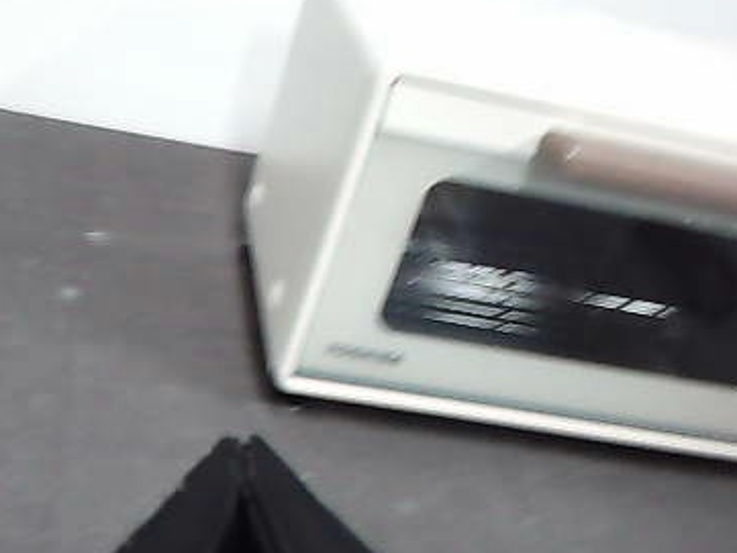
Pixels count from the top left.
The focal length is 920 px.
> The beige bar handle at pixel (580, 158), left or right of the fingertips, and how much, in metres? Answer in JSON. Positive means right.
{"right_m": 0.144}
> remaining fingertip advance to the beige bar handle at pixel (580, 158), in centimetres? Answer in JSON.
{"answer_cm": 28.3}
